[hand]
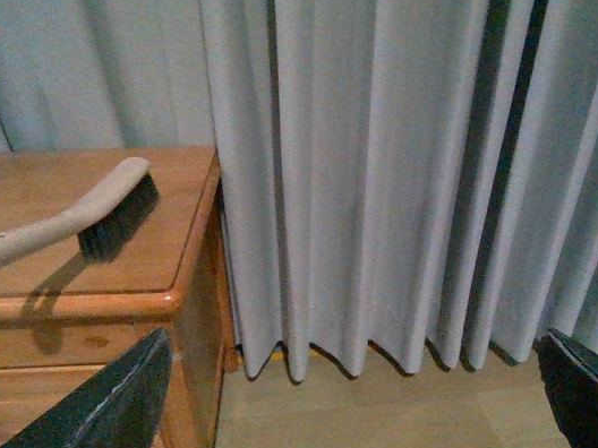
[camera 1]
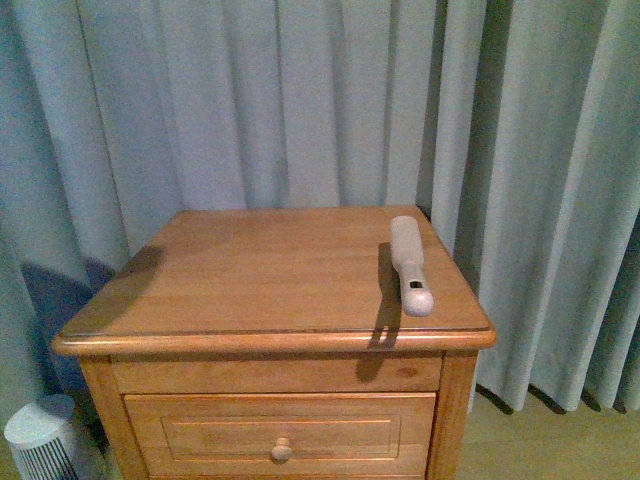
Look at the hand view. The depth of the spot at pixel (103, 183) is 48 centimetres.
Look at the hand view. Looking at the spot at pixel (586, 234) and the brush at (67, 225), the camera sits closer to the brush at (67, 225).
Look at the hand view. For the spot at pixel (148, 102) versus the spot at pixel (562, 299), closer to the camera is the spot at pixel (148, 102).
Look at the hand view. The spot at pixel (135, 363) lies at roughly 9 centimetres from the camera.
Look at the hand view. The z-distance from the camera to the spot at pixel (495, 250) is 82 centimetres.
